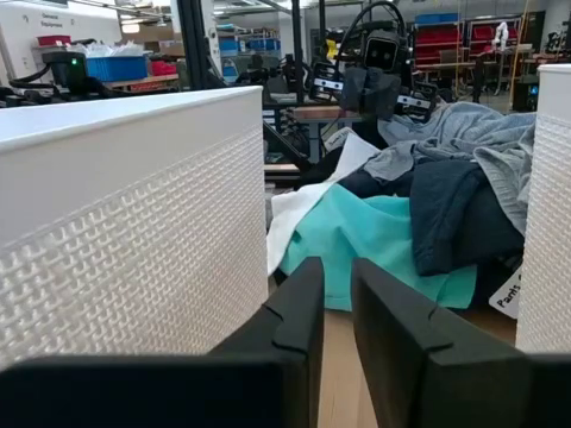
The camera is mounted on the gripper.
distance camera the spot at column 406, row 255 Approximately 369 mm
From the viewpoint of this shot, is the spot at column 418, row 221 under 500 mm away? Yes
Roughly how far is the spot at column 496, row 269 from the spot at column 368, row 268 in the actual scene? Approximately 311 mm
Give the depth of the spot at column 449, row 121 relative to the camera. Approximately 547 mm
